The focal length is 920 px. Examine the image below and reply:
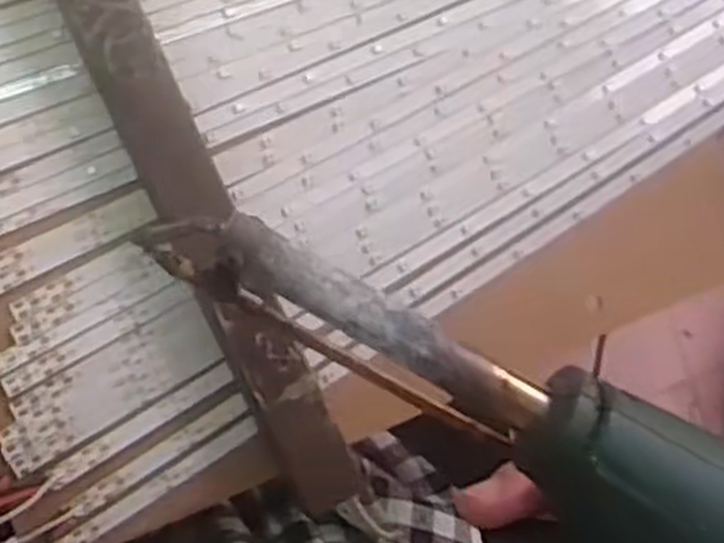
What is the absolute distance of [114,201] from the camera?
0.269m

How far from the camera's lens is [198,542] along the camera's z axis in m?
0.324

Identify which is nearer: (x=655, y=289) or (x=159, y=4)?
(x=159, y=4)

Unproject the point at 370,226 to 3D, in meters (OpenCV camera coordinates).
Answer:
(0.002, -0.015, 0.299)

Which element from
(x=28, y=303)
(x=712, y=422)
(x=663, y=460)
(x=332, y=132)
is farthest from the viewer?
(x=712, y=422)

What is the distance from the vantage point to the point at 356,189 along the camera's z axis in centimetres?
29.7

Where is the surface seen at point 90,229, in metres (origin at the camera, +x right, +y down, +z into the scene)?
(-0.081, -0.012, 0.267)

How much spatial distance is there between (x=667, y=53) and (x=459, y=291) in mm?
112

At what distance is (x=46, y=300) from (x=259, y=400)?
0.069 meters

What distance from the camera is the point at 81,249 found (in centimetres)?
26.6

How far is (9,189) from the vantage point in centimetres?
25.8

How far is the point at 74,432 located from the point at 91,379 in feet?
0.052

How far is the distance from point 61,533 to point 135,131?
11.9cm

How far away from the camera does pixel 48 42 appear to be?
0.261m

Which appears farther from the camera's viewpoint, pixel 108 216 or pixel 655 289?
pixel 655 289

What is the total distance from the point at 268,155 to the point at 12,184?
3.11 inches

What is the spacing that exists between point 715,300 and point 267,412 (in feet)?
3.516

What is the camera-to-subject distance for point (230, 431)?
28.4cm

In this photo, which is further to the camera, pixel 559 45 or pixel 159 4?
pixel 559 45

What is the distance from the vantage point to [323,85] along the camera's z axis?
0.292 metres

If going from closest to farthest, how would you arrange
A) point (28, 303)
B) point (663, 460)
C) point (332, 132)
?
1. point (663, 460)
2. point (28, 303)
3. point (332, 132)

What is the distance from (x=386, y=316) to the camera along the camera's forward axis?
0.719ft

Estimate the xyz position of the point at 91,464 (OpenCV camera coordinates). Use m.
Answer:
(-0.079, 0.056, 0.267)
